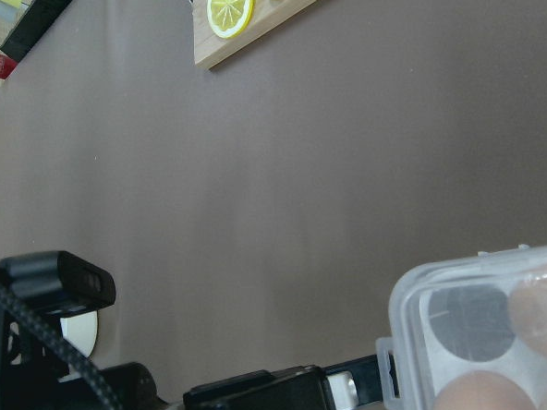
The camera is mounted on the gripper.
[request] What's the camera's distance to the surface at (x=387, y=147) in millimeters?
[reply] 290 mm
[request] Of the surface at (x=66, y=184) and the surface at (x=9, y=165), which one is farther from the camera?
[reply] the surface at (x=9, y=165)
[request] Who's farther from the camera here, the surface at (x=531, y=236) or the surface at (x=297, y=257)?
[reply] the surface at (x=297, y=257)
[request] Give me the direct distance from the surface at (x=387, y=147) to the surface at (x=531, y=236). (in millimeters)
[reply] 104 mm
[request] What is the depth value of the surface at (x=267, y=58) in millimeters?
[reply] 387 mm
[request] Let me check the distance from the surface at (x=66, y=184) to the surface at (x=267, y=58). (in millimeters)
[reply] 484 mm
